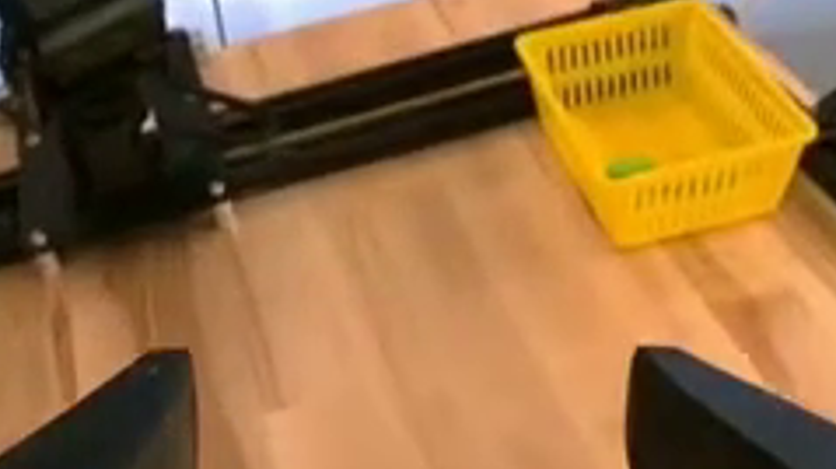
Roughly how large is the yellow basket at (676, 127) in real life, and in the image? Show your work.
True size ≈ 12.2 cm
Opposite edges: (555, 146), (783, 91)
Apparent size = sqrt((783 - 555)^2 + (146 - 91)^2) = 235 px
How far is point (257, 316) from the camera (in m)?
0.602
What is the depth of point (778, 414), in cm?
8.9
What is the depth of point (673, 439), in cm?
9.3
